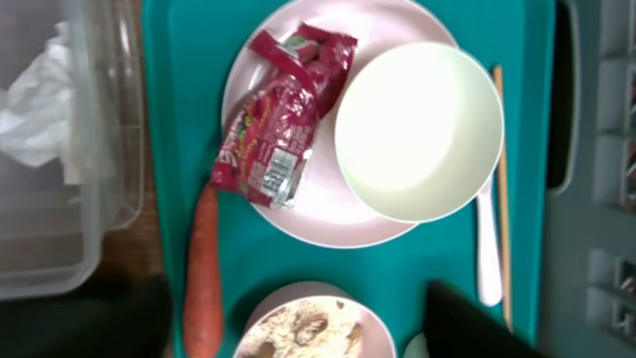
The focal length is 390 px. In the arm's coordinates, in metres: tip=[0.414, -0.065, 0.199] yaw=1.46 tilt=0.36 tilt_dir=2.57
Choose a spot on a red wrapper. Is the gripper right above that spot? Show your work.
Red wrapper: pixel (258, 166)
Going straight down, the gripper lands at: (254, 168)
Offset right in the image: about 0.003 m
Offset up in the image: about 0.001 m
Image right, in the arm's axes = (cos(yaw), sin(yaw)) = (cos(1.46), sin(1.46)) = (0.111, 0.994)
Image up, in the arm's axes = (-sin(yaw), cos(yaw)) = (-0.994, 0.111)
Move = offset right * image right + offset up * image up = 0.003 * (0.111, 0.994) + 0.001 * (-0.994, 0.111) = (-0.001, 0.003) m
New position = tip + move = (0.414, -0.065) + (-0.001, 0.003) = (0.413, -0.062) m
Distance to move = sqrt((-0.001)^2 + 0.003^2) = 0.003 m
Lined up (within 0.02 m)? 0.003 < 0.02, so yes
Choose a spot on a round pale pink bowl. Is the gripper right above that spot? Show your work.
Round pale pink bowl: pixel (282, 296)
Going straight down, the gripper lands at: (254, 168)
Offset right in the image: about 0.021 m
Offset up in the image: about -0.096 m
Image right, in the arm's axes = (cos(yaw), sin(yaw)) = (cos(1.46), sin(1.46)) = (0.111, 0.994)
Image up, in the arm's axes = (-sin(yaw), cos(yaw)) = (-0.994, 0.111)
Move = offset right * image right + offset up * image up = 0.021 * (0.111, 0.994) + (-0.096) * (-0.994, 0.111) = (0.098, 0.010) m
New position = tip + move = (0.414, -0.065) + (0.098, 0.010) = (0.512, -0.055) m
Distance to move = sqrt(0.098^2 + 0.010^2) = 0.099 m
Lined up (within 0.02 m)? 0.099 >= 0.02, so no
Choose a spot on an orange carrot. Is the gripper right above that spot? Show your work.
Orange carrot: pixel (204, 313)
Going straight down, the gripper lands at: (254, 168)
Offset right in the image: about -0.035 m
Offset up in the image: about -0.104 m
Image right, in the arm's axes = (cos(yaw), sin(yaw)) = (cos(1.46), sin(1.46)) = (0.111, 0.994)
Image up, in the arm's axes = (-sin(yaw), cos(yaw)) = (-0.994, 0.111)
Move = offset right * image right + offset up * image up = -0.035 * (0.111, 0.994) + (-0.104) * (-0.994, 0.111) = (0.099, -0.046) m
New position = tip + move = (0.414, -0.065) + (0.099, -0.046) = (0.513, -0.111) m
Distance to move = sqrt(0.099^2 + (-0.046)^2) = 0.109 m
Lined up (within 0.02 m)? 0.109 >= 0.02, so no
